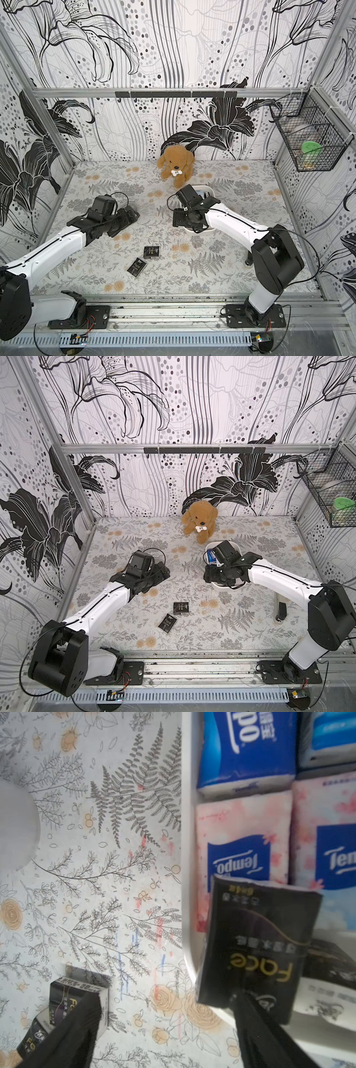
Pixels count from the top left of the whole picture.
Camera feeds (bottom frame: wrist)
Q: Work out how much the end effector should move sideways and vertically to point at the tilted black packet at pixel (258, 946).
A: right 4.0 centimetres / up 2.7 centimetres
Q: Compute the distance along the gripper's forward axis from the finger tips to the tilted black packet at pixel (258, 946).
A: about 0.6 centimetres
